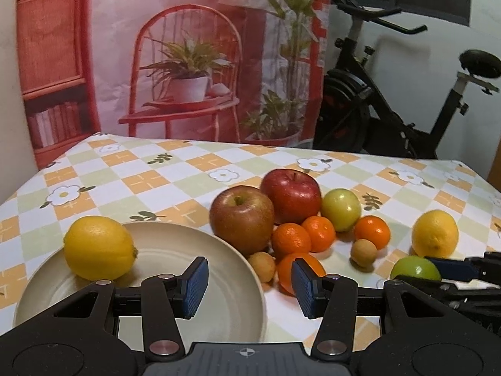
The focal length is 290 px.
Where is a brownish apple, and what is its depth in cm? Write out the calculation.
Location: (241, 215)
Endpoints: (216, 197), (270, 235)
Size in the image = sqrt((270 - 216)^2 + (235 - 197)^2) = 66 px
Physical size: about 6.4 cm
Depth = focal length * physical size / size in the image = 290 * 6.4 / 66 = 28.1 cm
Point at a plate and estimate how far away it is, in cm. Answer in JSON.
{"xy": [231, 313], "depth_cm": 21.8}
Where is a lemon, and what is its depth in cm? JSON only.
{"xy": [100, 249], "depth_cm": 21.1}
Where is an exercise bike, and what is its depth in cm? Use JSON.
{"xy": [347, 127], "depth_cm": 143.4}
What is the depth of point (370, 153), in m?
1.450
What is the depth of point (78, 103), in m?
0.693
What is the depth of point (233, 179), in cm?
42.8
